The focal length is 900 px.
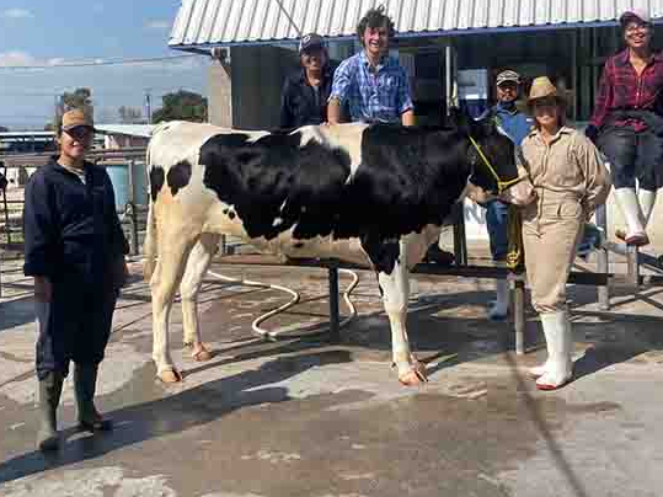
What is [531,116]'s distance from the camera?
5.41 meters

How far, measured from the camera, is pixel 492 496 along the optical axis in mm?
3865

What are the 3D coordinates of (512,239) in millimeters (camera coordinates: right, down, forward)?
(1201, -61, 5908)

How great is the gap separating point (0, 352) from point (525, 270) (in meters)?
3.95

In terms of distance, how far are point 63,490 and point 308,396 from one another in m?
1.71

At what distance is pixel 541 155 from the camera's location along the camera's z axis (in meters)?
5.41

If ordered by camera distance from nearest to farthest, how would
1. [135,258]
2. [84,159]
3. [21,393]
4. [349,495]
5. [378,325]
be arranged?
[349,495]
[84,159]
[21,393]
[378,325]
[135,258]

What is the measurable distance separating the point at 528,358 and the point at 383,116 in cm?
205

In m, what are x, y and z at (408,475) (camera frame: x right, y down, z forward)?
(0.36, 1.05, 4.13)

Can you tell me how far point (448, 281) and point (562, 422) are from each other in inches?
181

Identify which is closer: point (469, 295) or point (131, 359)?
point (131, 359)

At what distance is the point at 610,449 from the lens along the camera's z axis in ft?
14.3

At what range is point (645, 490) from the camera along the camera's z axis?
386 centimetres

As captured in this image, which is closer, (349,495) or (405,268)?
(349,495)

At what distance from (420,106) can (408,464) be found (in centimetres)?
1005

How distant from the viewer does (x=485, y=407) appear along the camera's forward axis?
16.7 ft

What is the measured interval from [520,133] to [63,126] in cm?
429

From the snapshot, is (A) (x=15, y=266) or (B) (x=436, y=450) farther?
(A) (x=15, y=266)

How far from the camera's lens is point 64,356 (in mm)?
4603

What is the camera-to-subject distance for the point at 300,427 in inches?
192

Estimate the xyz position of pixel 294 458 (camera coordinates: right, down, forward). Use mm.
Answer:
(-180, 1029, 4418)

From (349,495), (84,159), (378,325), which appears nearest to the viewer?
(349,495)

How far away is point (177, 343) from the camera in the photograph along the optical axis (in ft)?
22.7
